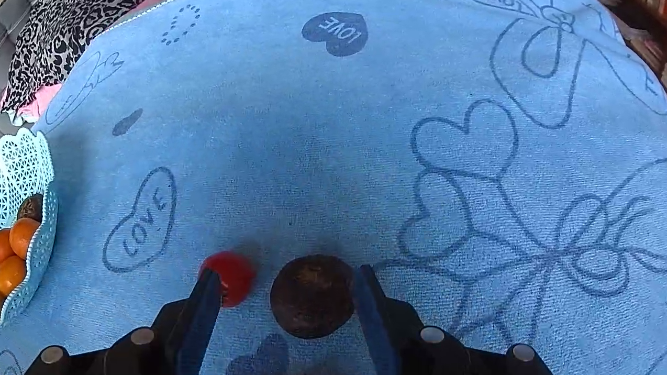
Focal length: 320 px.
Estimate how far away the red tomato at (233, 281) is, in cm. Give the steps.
Actual size ≈ 2.6 cm
Edges: (215, 253), (244, 297)
Size in the image = sqrt((244 - 215)^2 + (297 - 253)^2) = 53 px
Depth = focal length * actual size / size in the image = 320 * 2.6 / 53 = 15.7 cm
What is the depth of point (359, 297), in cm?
10.6
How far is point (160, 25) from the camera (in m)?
0.373
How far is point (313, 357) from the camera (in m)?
0.137
